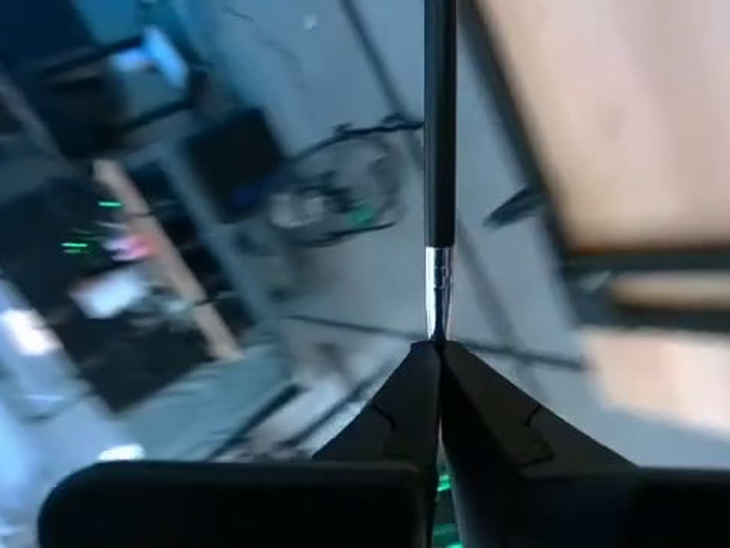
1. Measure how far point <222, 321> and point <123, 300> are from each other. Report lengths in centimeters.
55.6 centimeters
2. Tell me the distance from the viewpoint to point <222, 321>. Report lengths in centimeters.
294.0 centimeters
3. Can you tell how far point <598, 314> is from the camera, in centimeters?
42.6 centimeters
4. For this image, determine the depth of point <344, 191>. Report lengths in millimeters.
1872 millimeters
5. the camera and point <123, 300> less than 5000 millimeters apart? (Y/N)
Y
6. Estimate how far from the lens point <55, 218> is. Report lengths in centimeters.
283.6 centimeters
